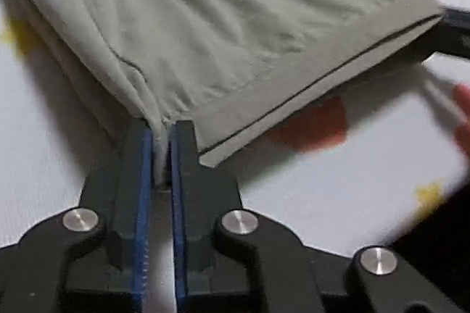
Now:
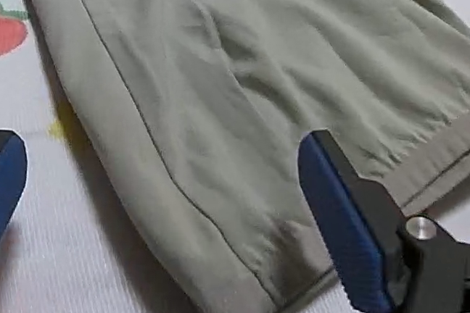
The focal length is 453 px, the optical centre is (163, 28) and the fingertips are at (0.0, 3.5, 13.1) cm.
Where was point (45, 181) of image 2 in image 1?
out of view
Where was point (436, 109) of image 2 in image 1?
[353, 6]
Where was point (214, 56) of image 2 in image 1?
out of view
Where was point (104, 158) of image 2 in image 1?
[52, 41]
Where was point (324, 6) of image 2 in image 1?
out of view
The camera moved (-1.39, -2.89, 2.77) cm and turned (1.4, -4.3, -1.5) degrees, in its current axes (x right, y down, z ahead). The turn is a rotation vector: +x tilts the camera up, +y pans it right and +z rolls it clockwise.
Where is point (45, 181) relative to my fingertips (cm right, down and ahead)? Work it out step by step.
Same point in image 1: out of view, so can't triangulate
Estimated depth ~ 13.8 cm
Right of the camera ~ -3.8 cm
Down from the camera ~ 5.0 cm
Offset = (right, down, depth) - fingertips = (-3.8, 5.0, 13.8) - (0.0, 3.5, 13.1) = (-3.8, 1.5, 0.7) cm
Would closing now pinch that exact spot? maybe
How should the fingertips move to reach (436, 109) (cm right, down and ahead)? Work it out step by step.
Same point in image 1: (353, 6)
Lens distortion: too large to triangulate
Estimated depth ~ 15.7 cm
Right of the camera ~ 11.1 cm
Down from the camera ~ 3.2 cm
Offset = (right, down, depth) - fingertips = (11.1, 3.2, 15.7) - (0.0, 3.5, 13.1) = (11.1, -0.3, 2.6) cm
Would closing now pinch that exact spot? no
